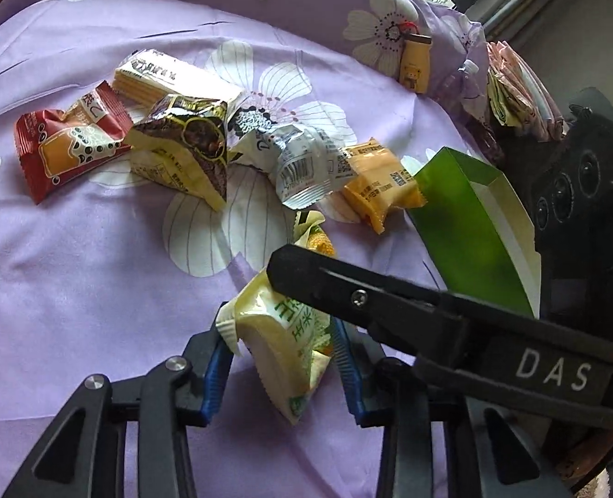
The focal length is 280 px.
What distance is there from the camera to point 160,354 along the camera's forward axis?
110 millimetres

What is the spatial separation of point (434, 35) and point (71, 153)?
73.4 cm

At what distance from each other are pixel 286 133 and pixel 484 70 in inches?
28.78

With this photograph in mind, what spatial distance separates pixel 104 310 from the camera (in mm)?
105

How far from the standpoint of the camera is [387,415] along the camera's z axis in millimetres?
66

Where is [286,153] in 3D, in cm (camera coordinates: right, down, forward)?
(-1.1, -5.5, 15.7)

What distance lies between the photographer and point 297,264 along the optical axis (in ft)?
0.314

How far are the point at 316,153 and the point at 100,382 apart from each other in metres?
0.159

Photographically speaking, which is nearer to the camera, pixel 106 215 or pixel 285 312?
pixel 285 312

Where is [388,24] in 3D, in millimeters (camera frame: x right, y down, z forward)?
(183, -469, 440)

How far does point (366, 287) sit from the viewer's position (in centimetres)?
7.9

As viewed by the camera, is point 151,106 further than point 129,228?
Yes

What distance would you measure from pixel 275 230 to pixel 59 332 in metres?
0.137

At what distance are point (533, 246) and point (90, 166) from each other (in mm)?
479

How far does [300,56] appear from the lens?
0.992ft

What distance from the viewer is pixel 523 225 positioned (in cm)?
31.2

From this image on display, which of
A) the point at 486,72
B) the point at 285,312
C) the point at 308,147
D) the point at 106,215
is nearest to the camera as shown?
the point at 285,312

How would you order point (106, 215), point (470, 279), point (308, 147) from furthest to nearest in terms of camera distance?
point (470, 279) > point (308, 147) > point (106, 215)

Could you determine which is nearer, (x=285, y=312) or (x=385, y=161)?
(x=285, y=312)

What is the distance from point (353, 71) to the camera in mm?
381

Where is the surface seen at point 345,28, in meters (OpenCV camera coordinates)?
(0.084, -0.426, 0.426)

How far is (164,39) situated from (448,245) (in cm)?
33.7

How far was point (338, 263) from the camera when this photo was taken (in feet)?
0.296
